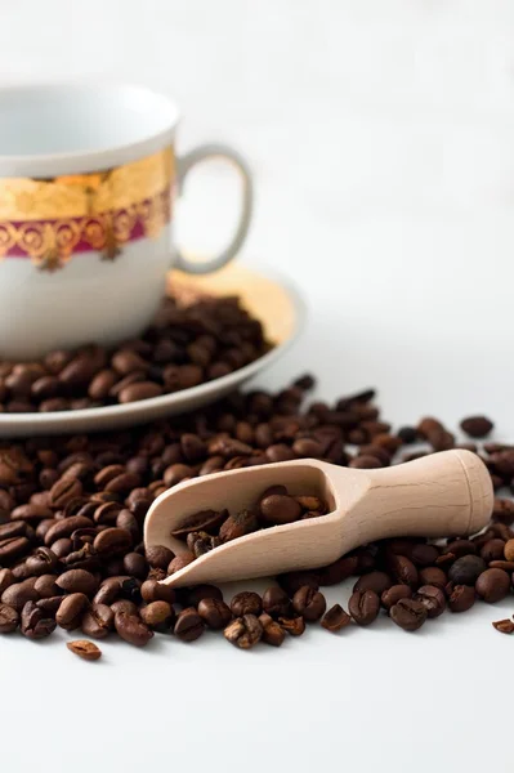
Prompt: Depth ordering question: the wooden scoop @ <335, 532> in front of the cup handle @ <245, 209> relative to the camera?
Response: yes

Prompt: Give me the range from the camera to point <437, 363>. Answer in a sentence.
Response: The estimated depth of point <437, 363> from the camera is 0.659 m.

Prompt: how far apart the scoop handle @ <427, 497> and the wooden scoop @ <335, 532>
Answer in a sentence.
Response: The distance from the scoop handle @ <427, 497> to the wooden scoop @ <335, 532> is 0.029 m.

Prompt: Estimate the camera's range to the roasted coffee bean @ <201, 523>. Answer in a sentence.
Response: Relative to the camera, the roasted coffee bean @ <201, 523> sits at a depth of 0.522 m.

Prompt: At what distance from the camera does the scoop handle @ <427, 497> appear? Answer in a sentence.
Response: The camera is separated from the scoop handle @ <427, 497> by 0.520 m.

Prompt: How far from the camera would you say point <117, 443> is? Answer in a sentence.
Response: Looking through the camera, point <117, 443> is about 0.578 m away.

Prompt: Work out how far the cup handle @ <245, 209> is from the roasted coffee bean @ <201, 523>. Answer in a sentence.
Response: The cup handle @ <245, 209> and the roasted coffee bean @ <201, 523> are 0.153 m apart.

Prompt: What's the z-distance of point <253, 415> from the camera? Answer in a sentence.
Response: Point <253, 415> is at a depth of 0.603 m.

